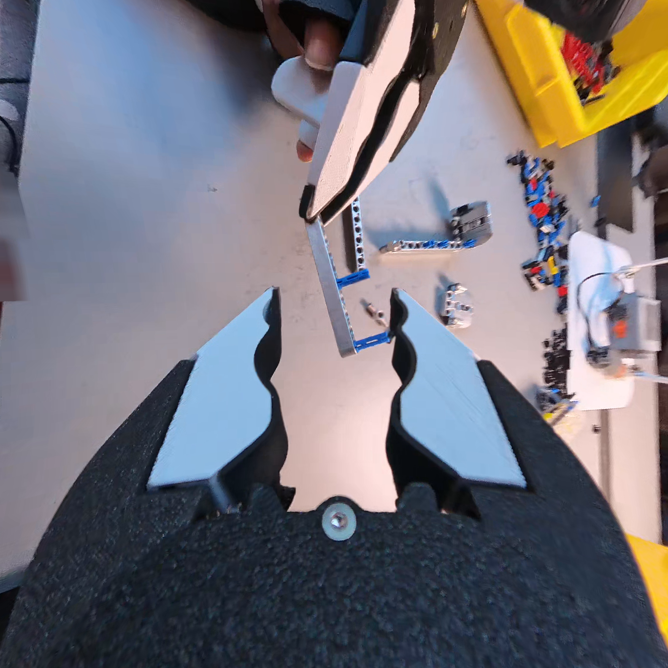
At what distance from the camera does the grey block at <470, 218> appear? A rough figure will do.
About 27 cm.
At what distance from the camera does the surface at <298, 15> appear? A rough figure will do.
About 13 cm.
At what distance from the camera does the surface at <364, 377> appear? A rough figure will do.
About 25 cm.
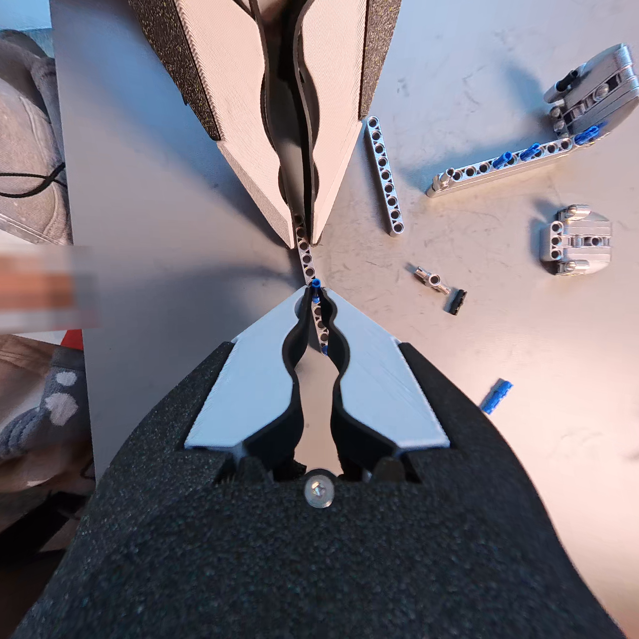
At what distance from the camera does the surface at <81, 203> appear? A rough figure will do.
About 17 cm.
At what distance from the camera does the surface at <287, 287> appear? A rough figure will do.
About 17 cm.
At what distance from the camera does the surface at <223, 194> appear? A rough figure will do.
About 17 cm.
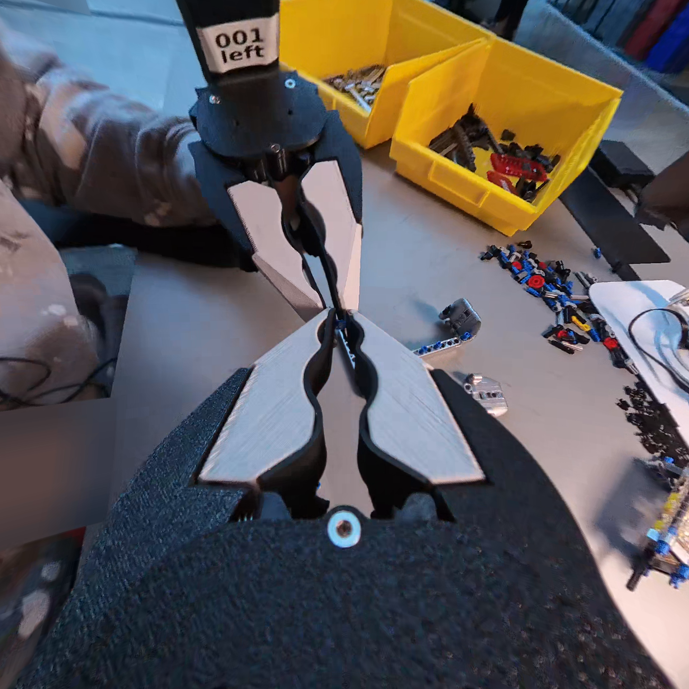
At what distance from the camera does the surface at <13, 115> appear? A rough figure will do.
About 23 cm.
At what distance from the camera does the white plate at <633, 309> appear? A rough figure will do.
About 35 cm.
At what distance from the camera does the surface at <589, 234> appear? A rough figure will do.
About 42 cm.
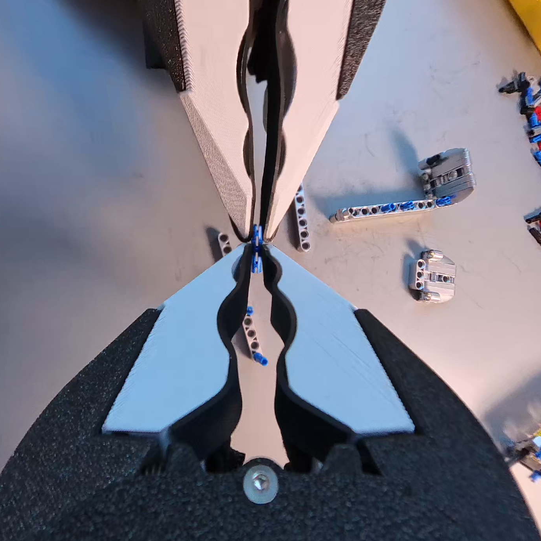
At what distance from the camera does the surface at <529, 153> appear? A rough figure will do.
About 30 cm.
At what distance from the camera does the surface at <13, 178> appear? A rough figure will do.
About 18 cm.
At what distance from the camera does the surface at <13, 152> appear? A rough figure will do.
About 18 cm.
